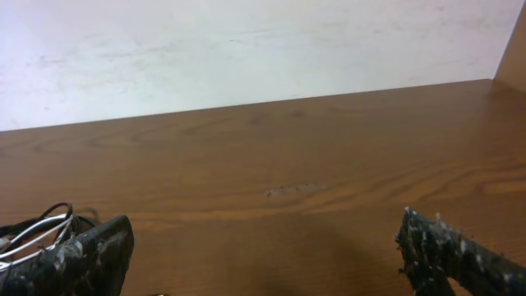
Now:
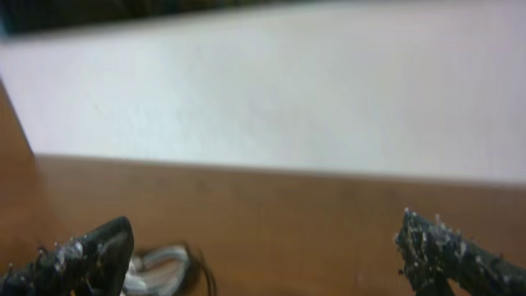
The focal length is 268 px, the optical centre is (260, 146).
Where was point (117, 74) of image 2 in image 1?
out of view
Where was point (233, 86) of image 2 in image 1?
[105, 15]
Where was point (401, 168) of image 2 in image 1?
[307, 90]
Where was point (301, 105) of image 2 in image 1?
[194, 31]
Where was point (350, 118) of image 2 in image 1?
[250, 41]
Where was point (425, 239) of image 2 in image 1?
on the gripper
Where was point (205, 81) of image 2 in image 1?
[66, 10]
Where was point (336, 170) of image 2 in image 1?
[245, 102]
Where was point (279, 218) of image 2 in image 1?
[186, 157]
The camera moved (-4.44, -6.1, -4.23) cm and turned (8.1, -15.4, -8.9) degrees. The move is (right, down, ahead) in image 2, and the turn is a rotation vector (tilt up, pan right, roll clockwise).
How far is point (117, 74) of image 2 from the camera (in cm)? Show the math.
Match in image 1: out of view, so can't triangulate
Estimated depth ~ 70.6 cm
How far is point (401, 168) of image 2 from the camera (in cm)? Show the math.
Match in image 1: (307, 90)
Lens distortion: small
With the camera's turn undone = (307, 90) rotated by (-8.1, 15.4, 8.9) degrees = (391, 140)
Shift in y = 140 - 168 = -28 px
Pixels from centre = 140 - 146 = -6 px
Depth = (focal length * move down - pixels from centre * move ahead) / shift = (268 * (-6.1) - (-6) * (-4.23)) / (-28) = (-1634.8 - 25.38) / (-28) = -1660.18 / (-28) = 59.3 cm
